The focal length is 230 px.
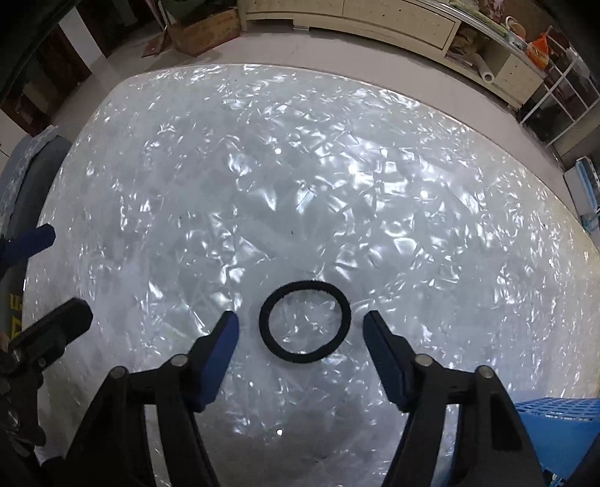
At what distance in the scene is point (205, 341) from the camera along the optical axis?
0.284 feet

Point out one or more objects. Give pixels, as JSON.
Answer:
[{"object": "shiny white table", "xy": [285, 180]}, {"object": "blue basket", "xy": [559, 420]}, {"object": "black hair tie", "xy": [305, 321]}]

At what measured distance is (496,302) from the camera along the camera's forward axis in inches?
6.33

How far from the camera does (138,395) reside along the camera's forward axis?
0.054 meters

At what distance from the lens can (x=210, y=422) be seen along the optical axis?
0.127 metres

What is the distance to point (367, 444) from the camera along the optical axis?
4.98 inches

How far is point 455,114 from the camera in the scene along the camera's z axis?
23.1 centimetres
